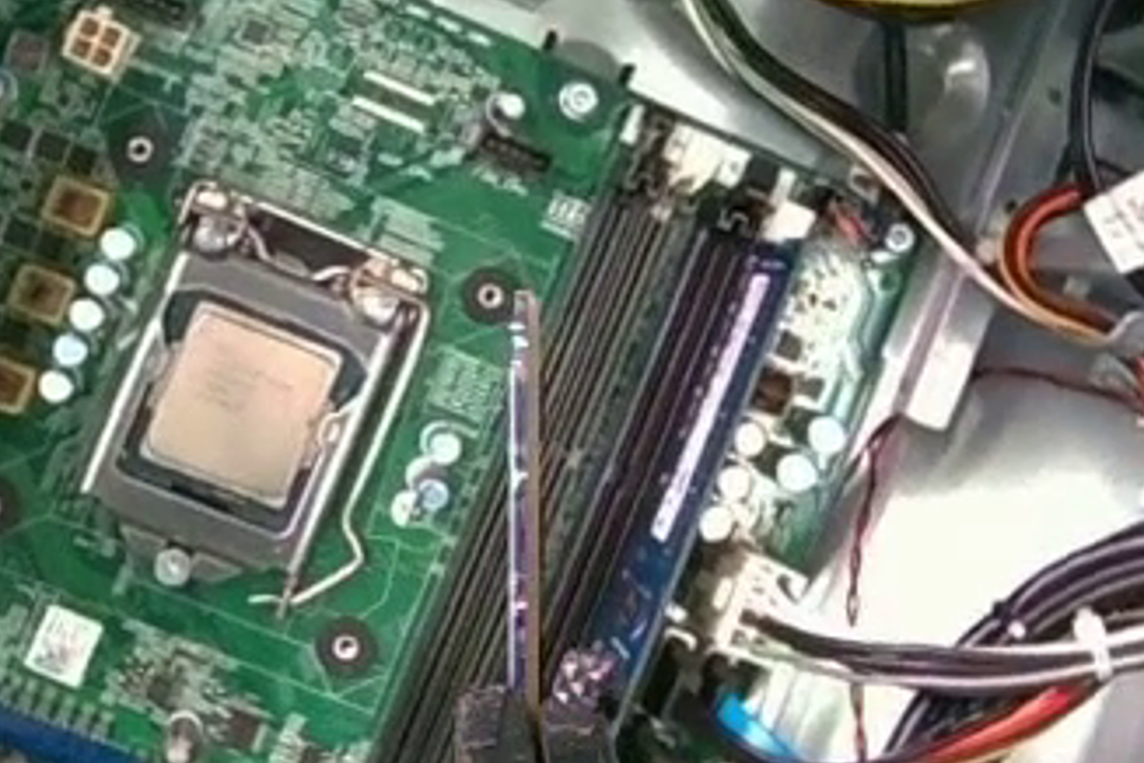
The breadth of the processor socket at (285, 330) is about 5.1 cm.
Seen from the camera, the processor socket at (285, 330) lies at a depth of 27.2 cm.
